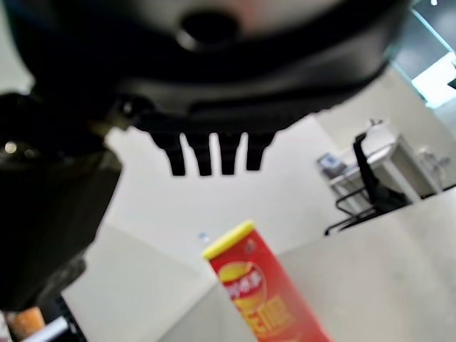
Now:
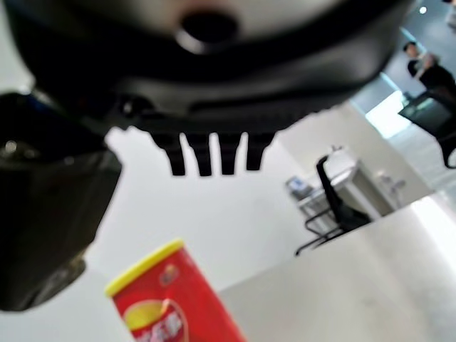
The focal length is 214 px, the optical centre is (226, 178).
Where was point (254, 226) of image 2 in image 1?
[285, 203]
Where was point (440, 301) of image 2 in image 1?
out of view
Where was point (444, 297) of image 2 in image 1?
out of view
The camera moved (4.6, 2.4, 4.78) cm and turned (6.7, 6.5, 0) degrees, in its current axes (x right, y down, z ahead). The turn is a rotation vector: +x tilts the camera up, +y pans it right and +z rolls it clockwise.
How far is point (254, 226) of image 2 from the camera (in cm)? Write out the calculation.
In image 1: (285, 203)
Lens distortion: small
With the camera's turn undone = (285, 203) rotated by (-6.7, -6.5, 0) degrees = (260, 228)
Disparity in x = 260 - 254 = 6 px, too small to triangulate
Depth by eye: about 126.3 cm
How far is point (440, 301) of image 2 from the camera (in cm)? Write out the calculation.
In image 1: out of view, so can't triangulate
Depth by eye: about 25.8 cm
